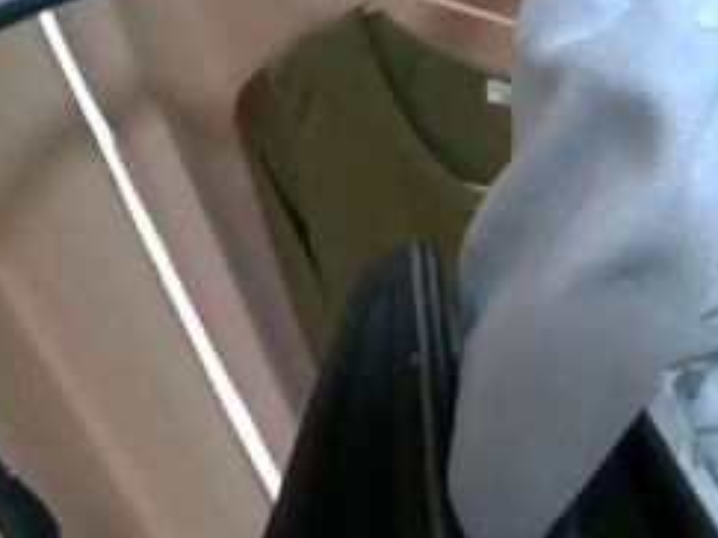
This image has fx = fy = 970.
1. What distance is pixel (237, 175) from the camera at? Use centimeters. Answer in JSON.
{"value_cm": 75.0}
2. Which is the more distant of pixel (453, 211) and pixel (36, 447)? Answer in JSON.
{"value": "pixel (36, 447)"}
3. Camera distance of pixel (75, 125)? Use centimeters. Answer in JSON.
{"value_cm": 67.3}
